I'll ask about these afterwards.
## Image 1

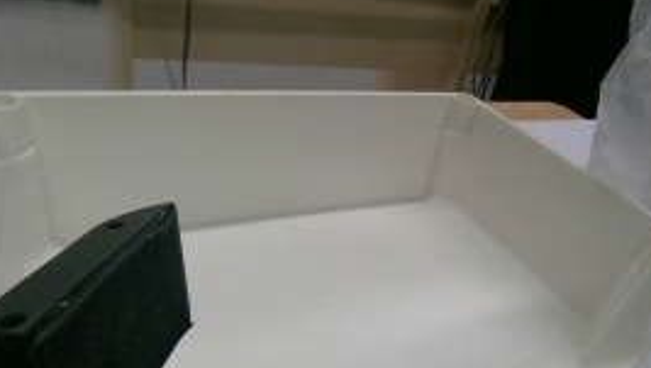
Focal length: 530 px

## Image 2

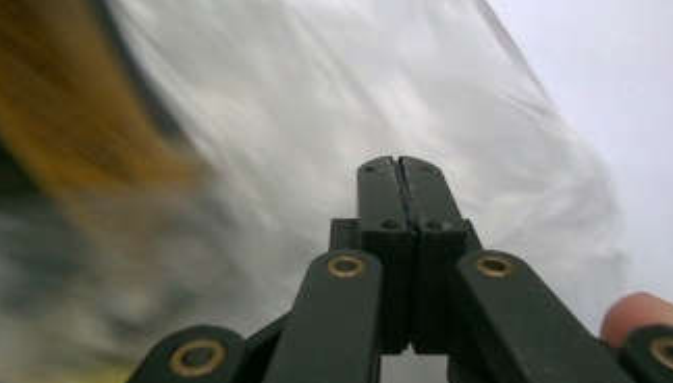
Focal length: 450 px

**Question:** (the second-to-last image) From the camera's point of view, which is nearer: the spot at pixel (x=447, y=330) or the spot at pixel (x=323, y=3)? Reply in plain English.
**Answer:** The spot at pixel (x=447, y=330), by the look of it.

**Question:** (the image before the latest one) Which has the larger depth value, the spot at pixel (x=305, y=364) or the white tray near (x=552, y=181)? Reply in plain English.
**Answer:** Probably the white tray near (x=552, y=181).

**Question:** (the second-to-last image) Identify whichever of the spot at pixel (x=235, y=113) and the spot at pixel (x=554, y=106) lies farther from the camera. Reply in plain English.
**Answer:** The more distant is the spot at pixel (x=554, y=106).

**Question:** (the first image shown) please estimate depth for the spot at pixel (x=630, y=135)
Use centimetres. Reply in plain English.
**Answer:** 26.3 cm, roughly.

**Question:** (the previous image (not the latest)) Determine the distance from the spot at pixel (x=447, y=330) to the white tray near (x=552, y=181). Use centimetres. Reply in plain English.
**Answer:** About 11.6 cm apart.

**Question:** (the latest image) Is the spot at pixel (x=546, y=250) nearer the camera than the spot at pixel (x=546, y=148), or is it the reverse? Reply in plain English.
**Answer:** It's the spot at pixel (x=546, y=250).

